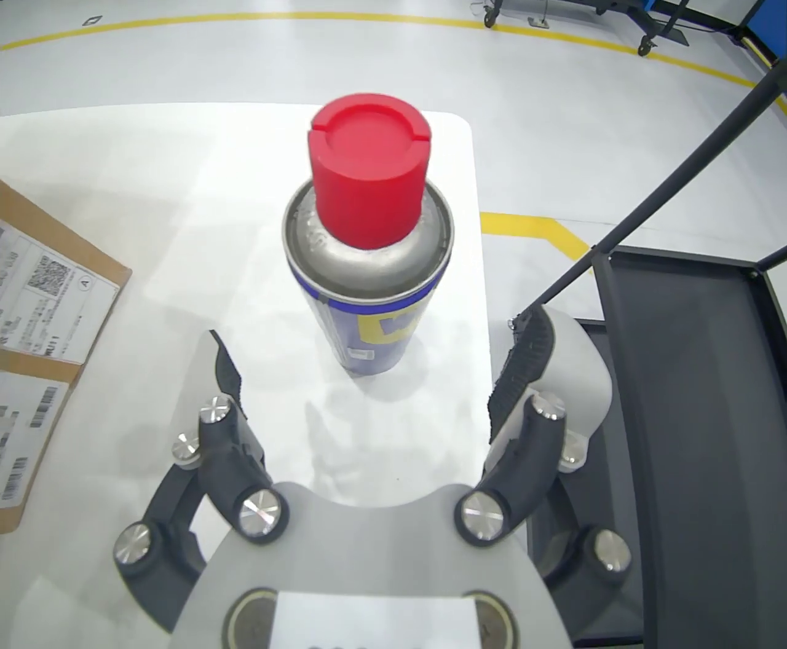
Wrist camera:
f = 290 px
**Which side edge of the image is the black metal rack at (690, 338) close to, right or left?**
right

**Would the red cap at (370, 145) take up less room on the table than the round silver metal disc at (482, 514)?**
no

